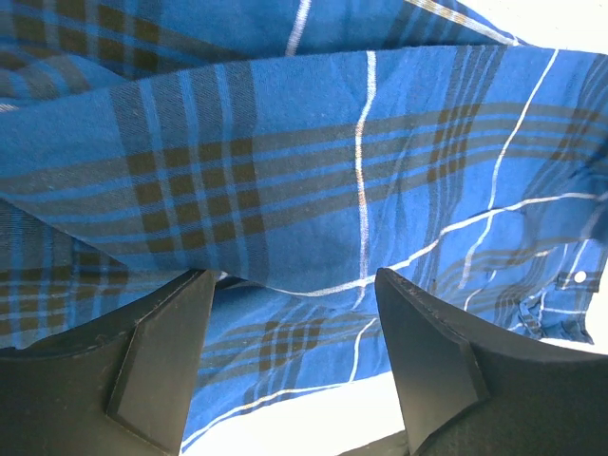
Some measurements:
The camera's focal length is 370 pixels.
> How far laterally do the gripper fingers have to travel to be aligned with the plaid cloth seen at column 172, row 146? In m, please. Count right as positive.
-0.038
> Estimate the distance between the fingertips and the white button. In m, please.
0.407
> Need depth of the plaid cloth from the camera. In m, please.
0.119
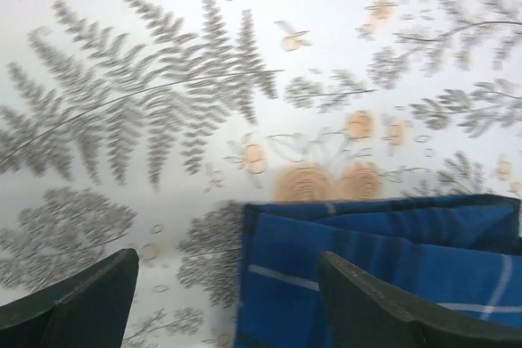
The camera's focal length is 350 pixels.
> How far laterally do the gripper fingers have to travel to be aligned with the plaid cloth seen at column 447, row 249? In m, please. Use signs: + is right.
0.096
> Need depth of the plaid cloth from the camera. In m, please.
0.151
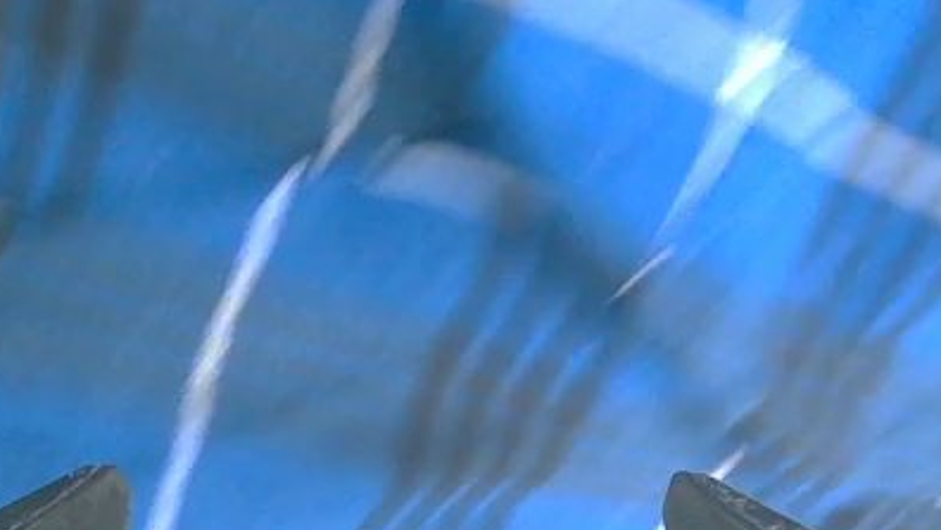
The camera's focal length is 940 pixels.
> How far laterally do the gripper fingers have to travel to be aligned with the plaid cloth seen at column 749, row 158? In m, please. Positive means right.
0.069
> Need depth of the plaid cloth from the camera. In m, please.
0.183
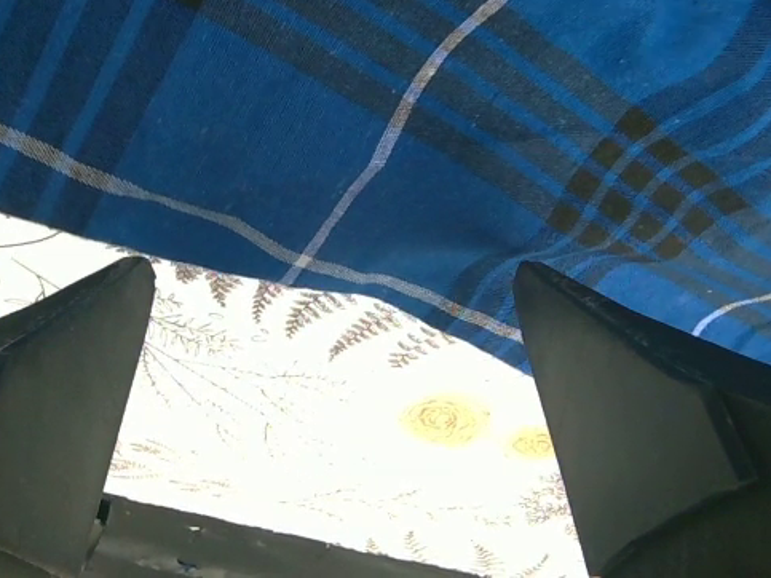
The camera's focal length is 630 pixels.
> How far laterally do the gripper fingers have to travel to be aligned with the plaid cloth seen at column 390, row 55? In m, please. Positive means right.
0.011
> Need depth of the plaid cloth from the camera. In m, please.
0.120
